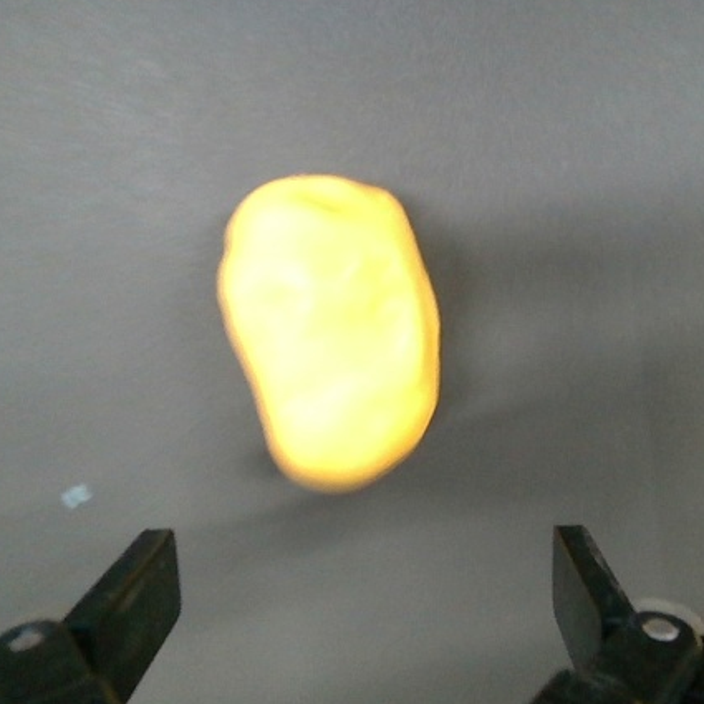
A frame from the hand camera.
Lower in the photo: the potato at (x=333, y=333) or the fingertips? the fingertips
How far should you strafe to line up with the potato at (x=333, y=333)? left by 1 centimeter
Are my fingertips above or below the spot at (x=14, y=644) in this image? above
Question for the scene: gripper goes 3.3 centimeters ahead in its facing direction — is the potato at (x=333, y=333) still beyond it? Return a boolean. false
